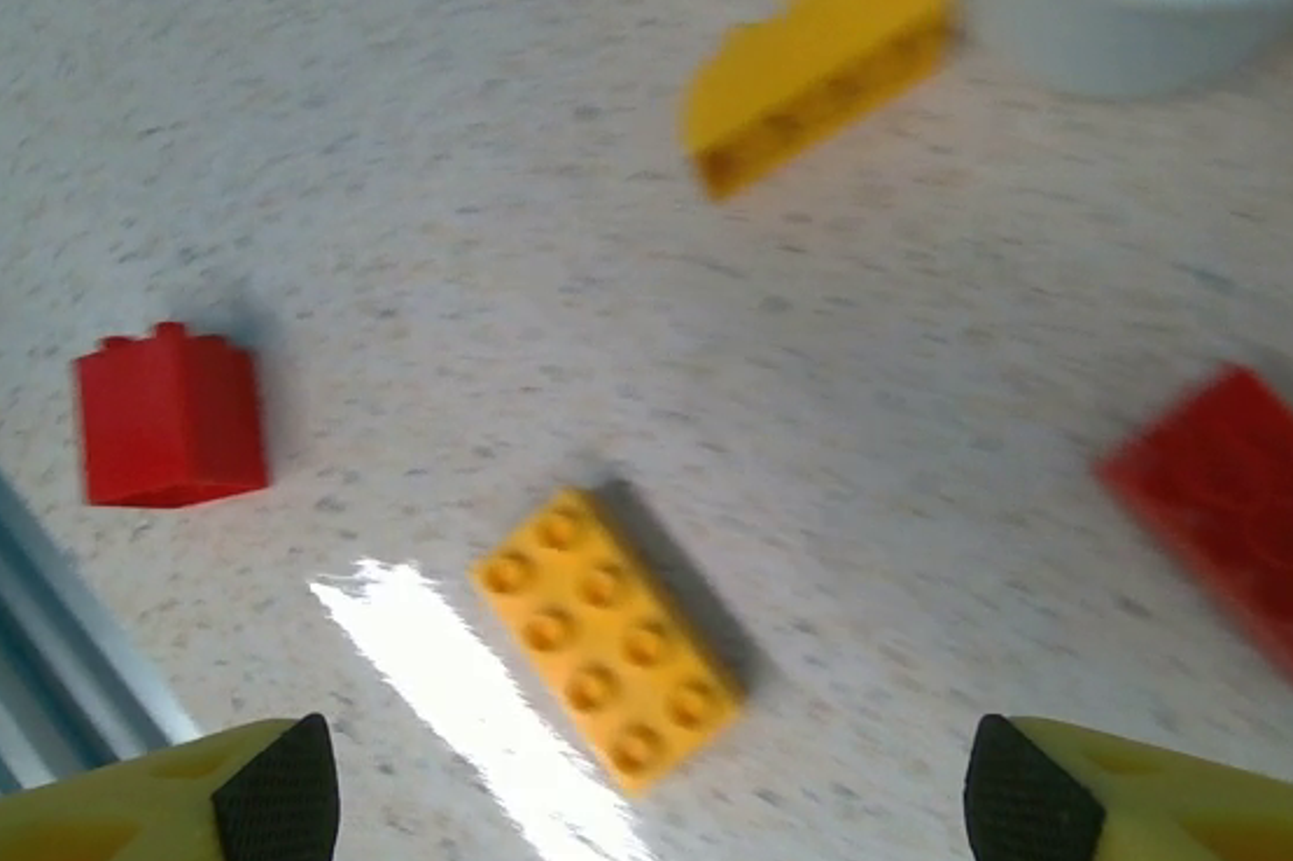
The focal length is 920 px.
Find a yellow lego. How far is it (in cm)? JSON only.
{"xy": [598, 626], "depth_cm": 20.3}
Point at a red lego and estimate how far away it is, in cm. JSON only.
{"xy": [169, 402], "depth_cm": 22.2}
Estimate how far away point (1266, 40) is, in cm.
18.5
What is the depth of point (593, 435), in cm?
22.9
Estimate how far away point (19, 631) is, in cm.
26.9
